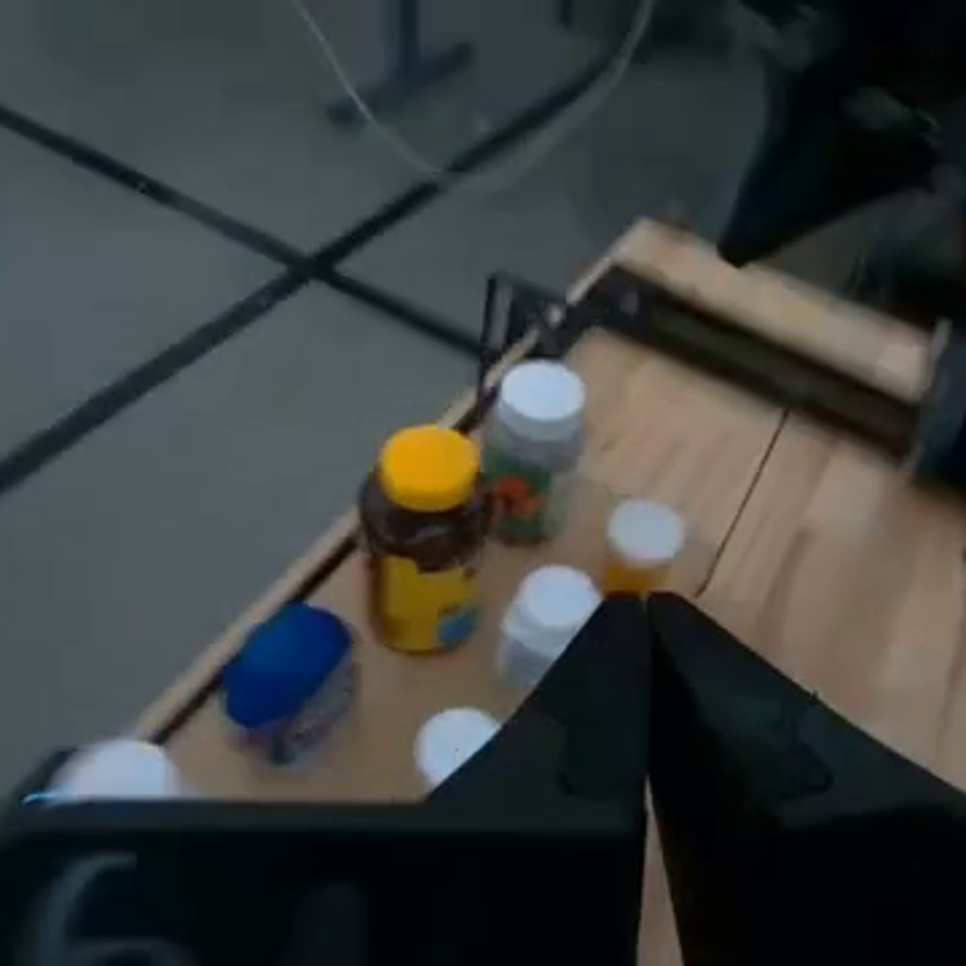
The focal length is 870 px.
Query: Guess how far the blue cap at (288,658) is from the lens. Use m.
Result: Roughly 0.399 m.
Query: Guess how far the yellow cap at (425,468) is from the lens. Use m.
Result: Roughly 0.433 m.
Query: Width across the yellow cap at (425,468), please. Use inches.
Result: 1.9 in
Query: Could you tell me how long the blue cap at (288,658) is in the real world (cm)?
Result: I'd say 6.2 cm.
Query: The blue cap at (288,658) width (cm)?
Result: About 4.1 cm, judging by the image.
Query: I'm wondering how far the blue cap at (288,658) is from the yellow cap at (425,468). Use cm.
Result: Looks like 11.1 cm.
